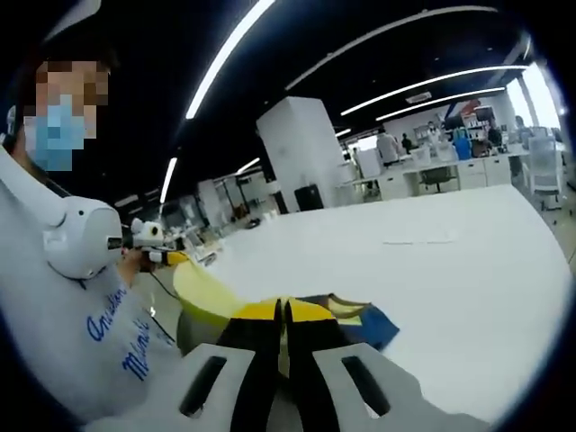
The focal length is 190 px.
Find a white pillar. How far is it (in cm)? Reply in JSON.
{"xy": [301, 153], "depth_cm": 318.7}
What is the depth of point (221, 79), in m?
2.13
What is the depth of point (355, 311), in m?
0.38
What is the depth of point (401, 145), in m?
5.37
